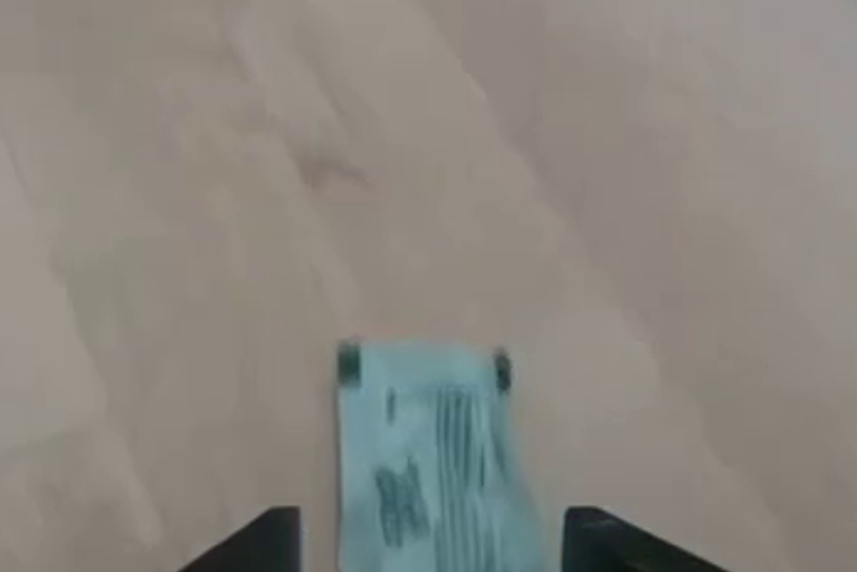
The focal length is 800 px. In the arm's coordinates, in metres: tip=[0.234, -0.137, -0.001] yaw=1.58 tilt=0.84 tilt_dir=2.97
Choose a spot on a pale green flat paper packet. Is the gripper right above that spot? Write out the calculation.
Pale green flat paper packet: at (450, 541)
Where the gripper would land: (410, 559)
Offset right in the picture ≈ 0.006 m
Offset up in the picture ≈ 0.004 m
Picture right, in the arm's axes = (cos(yaw), sin(yaw)) = (cos(1.58), sin(1.58)) = (-0.009, 1.000)
Picture up, in the arm's axes = (-sin(yaw), cos(yaw)) = (-1.000, -0.009)
Move = offset right · picture right + offset up · picture up = 0.006 · (-0.009, 1.000) + 0.004 · (-1.000, -0.009) = (-0.004, 0.006) m
New position = tip + move = (0.234, -0.137) + (-0.004, 0.006) = (0.230, -0.131) m
Length of the move = √((-0.004)² + 0.006²) = 0.007 m
Lined up (within 0.02 m)? 0.007 < 0.02, so yes
